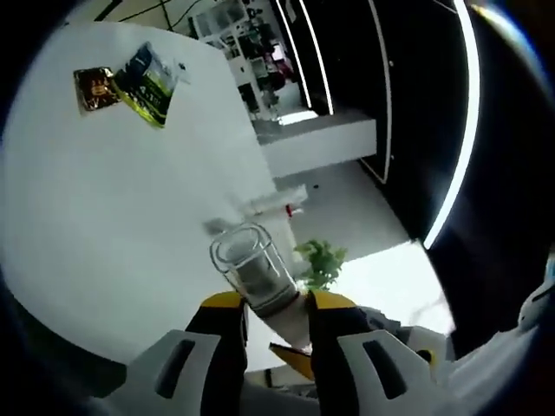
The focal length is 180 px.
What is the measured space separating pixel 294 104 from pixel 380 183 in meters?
3.66

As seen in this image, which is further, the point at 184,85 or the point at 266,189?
the point at 266,189

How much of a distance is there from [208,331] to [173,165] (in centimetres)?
24.5

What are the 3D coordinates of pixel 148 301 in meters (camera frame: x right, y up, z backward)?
(-0.132, -0.093, -0.131)

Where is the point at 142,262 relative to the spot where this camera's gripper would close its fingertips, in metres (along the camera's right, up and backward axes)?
(-0.138, -0.005, -0.019)

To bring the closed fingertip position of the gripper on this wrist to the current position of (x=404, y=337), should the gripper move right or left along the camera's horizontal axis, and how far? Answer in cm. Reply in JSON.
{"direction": "right", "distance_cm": 12.7}

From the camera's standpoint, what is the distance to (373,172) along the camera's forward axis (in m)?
3.53

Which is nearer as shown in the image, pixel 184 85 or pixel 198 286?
pixel 198 286

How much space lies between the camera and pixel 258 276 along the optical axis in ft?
0.27

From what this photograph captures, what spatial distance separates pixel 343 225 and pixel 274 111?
3.85 meters

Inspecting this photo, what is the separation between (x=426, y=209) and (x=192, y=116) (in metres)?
3.35

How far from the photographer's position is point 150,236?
165mm

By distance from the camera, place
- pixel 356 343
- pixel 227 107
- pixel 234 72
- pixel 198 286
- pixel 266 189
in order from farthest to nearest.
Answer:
pixel 234 72
pixel 266 189
pixel 227 107
pixel 198 286
pixel 356 343

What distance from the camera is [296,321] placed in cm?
9.5

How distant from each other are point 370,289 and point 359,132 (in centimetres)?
255.2

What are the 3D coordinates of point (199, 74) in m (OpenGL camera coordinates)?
(-0.225, 0.369, -0.370)

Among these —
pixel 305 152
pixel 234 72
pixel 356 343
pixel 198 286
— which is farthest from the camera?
pixel 305 152

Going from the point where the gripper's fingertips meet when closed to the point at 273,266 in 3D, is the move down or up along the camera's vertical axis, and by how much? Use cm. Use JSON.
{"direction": "up", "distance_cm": 2.2}

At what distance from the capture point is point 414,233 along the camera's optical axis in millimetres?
2519

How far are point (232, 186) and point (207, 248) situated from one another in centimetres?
23.6

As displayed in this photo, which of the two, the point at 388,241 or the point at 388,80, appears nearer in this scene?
the point at 388,80

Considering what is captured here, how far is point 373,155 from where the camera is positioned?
3.44 meters

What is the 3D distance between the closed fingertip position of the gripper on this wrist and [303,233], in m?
3.04

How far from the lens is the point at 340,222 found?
121.14 inches

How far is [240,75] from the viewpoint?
1.75 m

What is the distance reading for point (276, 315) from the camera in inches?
3.49

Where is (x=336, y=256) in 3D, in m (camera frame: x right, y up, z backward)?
(0.386, -0.335, -1.215)
